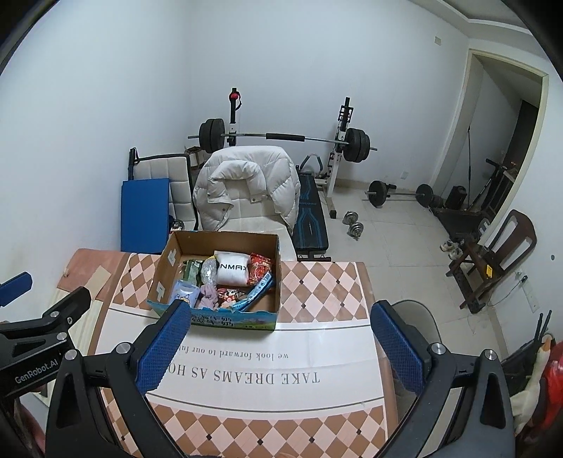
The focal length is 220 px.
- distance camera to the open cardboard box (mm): 567
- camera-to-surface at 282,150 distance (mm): 1115
